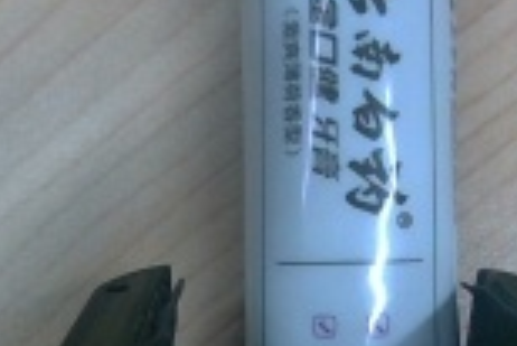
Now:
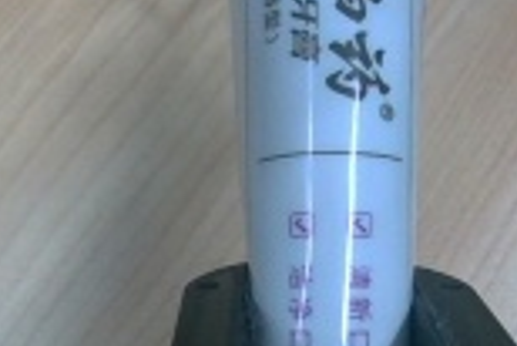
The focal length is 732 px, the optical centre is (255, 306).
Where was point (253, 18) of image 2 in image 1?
moved
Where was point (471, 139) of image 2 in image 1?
out of view
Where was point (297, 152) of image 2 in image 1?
moved
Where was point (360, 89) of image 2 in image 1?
moved
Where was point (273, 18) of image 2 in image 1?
moved
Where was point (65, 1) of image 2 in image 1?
out of view
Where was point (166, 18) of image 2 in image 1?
out of view
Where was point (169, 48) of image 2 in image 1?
out of view
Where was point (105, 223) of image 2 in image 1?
out of view
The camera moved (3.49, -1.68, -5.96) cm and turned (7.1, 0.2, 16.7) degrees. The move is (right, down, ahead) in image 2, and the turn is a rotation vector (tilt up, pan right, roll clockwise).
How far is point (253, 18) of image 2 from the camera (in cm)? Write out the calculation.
Match in image 1: it moved, so can't triangulate
Depth: about 7.7 cm
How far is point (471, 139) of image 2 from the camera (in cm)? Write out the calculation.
Match in image 1: out of view, so can't triangulate
Depth: about 18.2 cm
